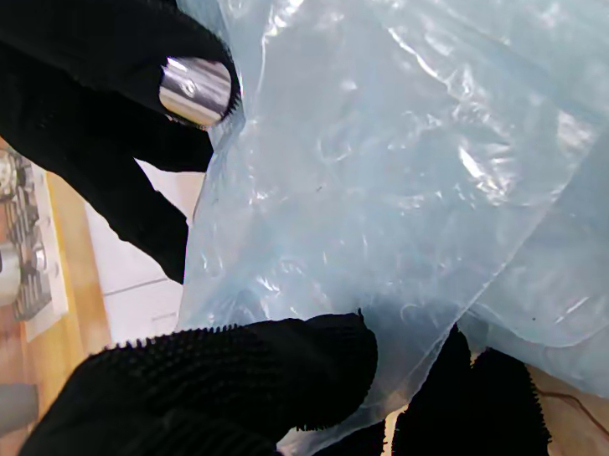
distance camera pixel 164,130
Roughly is fine. Answer in a sentence.
Answer:
The range from the camera to pixel 164,130 is 6 inches.
Has pixel 123,21 got more than 2 inches of space between it and the camera? (yes/no)
Answer:
yes
distance camera pixel 22,320
Roughly is fine. Answer in a sentence.
Answer:
The picture puts pixel 22,320 at a depth of 20 inches.
For pixel 15,257 and pixel 164,34, whose distance to the camera is larger? Answer in a sentence.
Answer:
As for pixel 15,257 and pixel 164,34, the farther away is pixel 15,257.
Find the depth of pixel 35,376. Roughly is fine. Answer in a sentence.
Answer:
The camera depth at pixel 35,376 is 19 inches.
